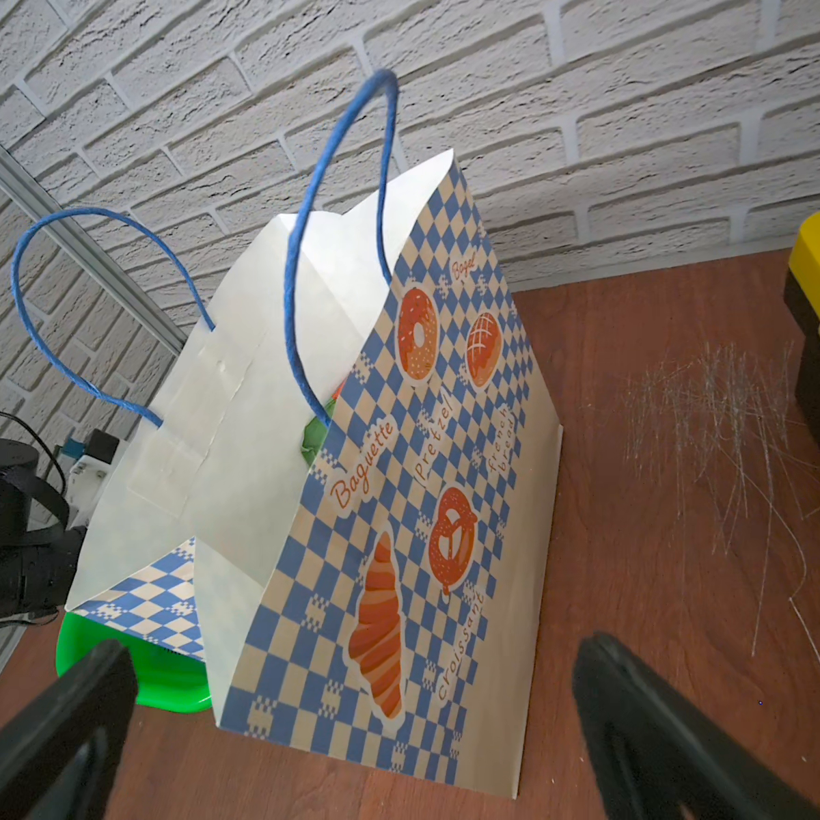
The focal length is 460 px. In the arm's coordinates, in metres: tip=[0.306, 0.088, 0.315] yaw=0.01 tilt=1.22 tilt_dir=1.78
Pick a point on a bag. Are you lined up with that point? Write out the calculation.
Bag: pixel (368, 568)
Going straight down, the gripper lands at: (585, 778)
Offset right in the picture ≈ -0.041 m
Offset up in the picture ≈ 0.056 m
Picture right, in the arm's axes = (cos(yaw), sin(yaw)) = (cos(0.01), sin(0.01)) = (1.000, 0.010)
Picture up, in the arm's axes = (-sin(yaw), cos(yaw)) = (-0.010, 1.000)
Move = offset right × picture right + offset up × picture up = -0.041 × (1.000, 0.010) + 0.056 × (-0.010, 1.000) = (-0.042, 0.056) m
New position = tip + move = (0.306, 0.088) + (-0.042, 0.056) = (0.264, 0.144) m
Distance to move = √((-0.042)² + 0.056²) = 0.070 m
Lined up (within 0.02 m)? 0.070 ≥ 0.02, so no
